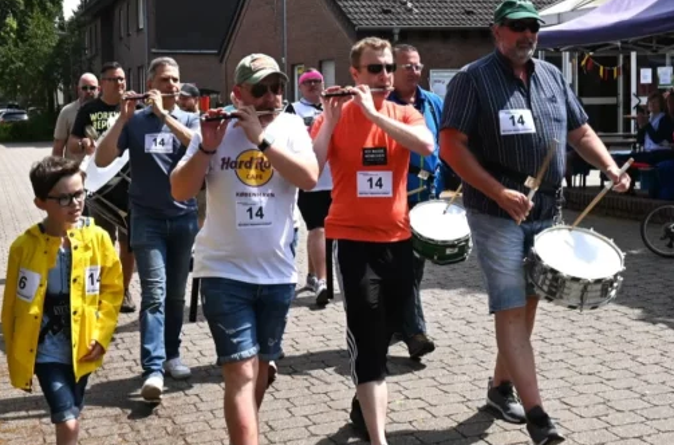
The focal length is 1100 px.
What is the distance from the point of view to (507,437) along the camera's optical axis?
5296 mm

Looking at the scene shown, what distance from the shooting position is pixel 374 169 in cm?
507

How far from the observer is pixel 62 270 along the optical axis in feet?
14.0

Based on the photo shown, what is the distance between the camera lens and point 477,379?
6.31 m

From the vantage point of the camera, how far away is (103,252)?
14.4 ft

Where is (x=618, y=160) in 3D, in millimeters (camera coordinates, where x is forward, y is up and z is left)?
(15138, 859, -3864)

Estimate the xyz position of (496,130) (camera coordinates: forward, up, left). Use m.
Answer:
(4.88, 0.41, -0.71)

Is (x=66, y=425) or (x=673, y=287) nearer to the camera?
(x=66, y=425)

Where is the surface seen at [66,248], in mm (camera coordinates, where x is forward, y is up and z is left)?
(4293, -100, 1048)

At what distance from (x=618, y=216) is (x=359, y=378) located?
9.75 m

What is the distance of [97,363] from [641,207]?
10.1 meters

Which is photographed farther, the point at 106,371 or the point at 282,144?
the point at 106,371

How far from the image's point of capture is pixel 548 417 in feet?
16.3

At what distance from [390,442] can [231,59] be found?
3524cm

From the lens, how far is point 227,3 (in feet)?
148

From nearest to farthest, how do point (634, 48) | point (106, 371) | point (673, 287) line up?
point (106, 371), point (673, 287), point (634, 48)

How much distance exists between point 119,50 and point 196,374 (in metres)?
48.4

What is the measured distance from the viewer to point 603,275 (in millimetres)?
4765

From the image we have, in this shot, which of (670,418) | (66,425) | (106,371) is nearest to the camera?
(66,425)

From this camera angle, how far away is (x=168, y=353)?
656cm

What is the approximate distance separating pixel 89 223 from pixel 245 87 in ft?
2.73

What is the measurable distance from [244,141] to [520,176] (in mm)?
1274

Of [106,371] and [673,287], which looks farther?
[673,287]
